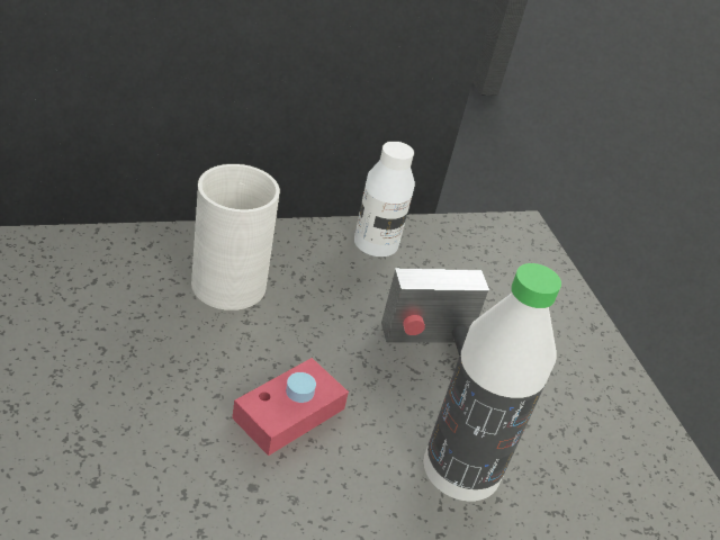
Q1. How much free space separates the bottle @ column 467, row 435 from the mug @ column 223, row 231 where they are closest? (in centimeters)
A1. 20.9

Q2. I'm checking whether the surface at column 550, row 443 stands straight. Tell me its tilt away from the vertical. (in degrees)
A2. 90

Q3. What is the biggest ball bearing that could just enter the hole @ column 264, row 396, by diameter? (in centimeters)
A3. 0.9

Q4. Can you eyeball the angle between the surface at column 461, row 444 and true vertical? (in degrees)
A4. 0

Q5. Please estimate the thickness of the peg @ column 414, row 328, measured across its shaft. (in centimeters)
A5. 1.8

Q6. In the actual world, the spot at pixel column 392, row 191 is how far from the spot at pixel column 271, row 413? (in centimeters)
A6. 26.2

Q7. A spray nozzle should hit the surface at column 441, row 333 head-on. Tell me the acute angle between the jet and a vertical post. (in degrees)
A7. 90

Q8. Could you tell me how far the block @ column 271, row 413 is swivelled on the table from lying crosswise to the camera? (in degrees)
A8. 44

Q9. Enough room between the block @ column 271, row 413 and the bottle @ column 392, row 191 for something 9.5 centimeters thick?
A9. Yes

